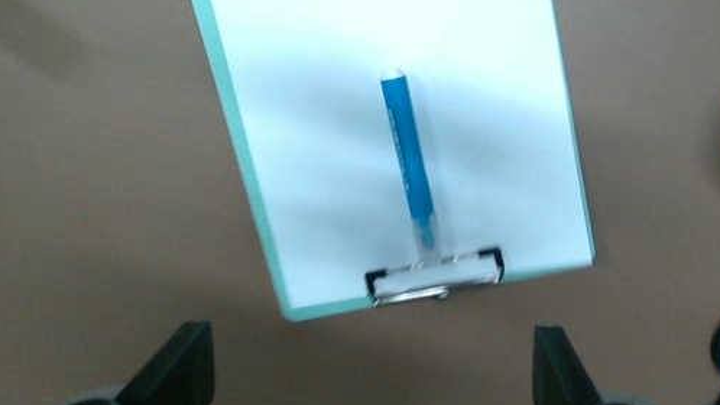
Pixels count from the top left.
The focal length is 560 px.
Query: In a straight line, how far is the blue marker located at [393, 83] from the fingertips?
Result: 20.9 cm.
